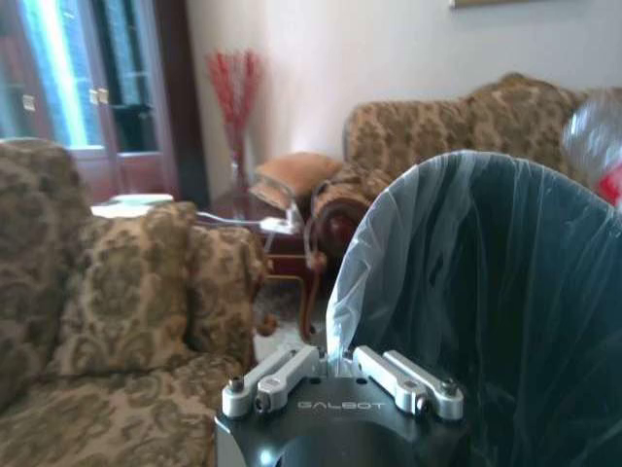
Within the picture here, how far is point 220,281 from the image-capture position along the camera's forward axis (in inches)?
42.94

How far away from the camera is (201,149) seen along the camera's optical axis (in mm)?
2554

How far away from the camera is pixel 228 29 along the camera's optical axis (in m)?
2.35

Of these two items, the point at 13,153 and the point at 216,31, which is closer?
the point at 13,153

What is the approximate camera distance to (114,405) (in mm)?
868

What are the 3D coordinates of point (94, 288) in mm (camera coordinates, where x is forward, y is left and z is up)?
(1024, 717, -127)

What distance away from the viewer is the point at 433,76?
7.220 ft

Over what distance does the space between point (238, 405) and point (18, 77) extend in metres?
3.13

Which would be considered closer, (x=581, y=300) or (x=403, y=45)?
(x=581, y=300)

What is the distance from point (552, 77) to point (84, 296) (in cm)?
272.7

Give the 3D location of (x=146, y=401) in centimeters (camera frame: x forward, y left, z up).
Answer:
(87.5, 47.0, -34.4)

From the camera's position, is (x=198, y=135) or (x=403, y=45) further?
(x=198, y=135)

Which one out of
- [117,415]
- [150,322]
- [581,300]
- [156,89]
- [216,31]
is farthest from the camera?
[216,31]

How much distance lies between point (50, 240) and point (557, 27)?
2.83 m

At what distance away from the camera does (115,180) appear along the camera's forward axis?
90.87 inches

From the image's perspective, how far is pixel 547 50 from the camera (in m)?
2.06

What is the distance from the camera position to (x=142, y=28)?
201.5cm

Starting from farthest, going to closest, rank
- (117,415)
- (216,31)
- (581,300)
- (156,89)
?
1. (216,31)
2. (156,89)
3. (117,415)
4. (581,300)

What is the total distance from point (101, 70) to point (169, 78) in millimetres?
457

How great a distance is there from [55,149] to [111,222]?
0.29m

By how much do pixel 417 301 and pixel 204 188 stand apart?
8.432 ft

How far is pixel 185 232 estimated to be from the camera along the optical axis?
108.9cm

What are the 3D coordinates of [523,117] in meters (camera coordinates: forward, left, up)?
(1.899, -1.259, 0.539)
